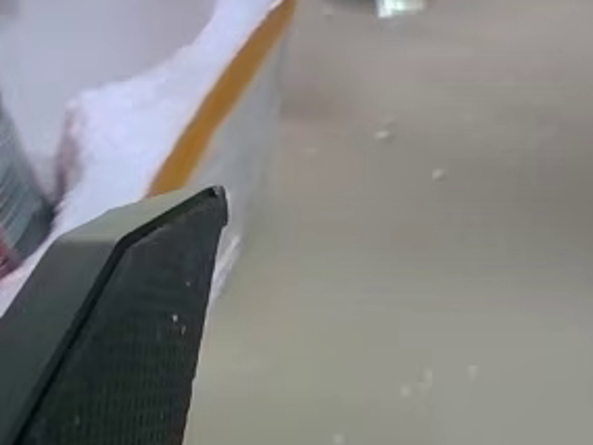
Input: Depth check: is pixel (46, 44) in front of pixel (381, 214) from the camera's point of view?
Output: Yes.
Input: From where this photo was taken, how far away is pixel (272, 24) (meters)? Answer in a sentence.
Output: The scene depth at pixel (272, 24) is 0.224 m.
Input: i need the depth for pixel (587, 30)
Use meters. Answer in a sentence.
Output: The distance from the camera to pixel (587, 30) is 0.400 m.
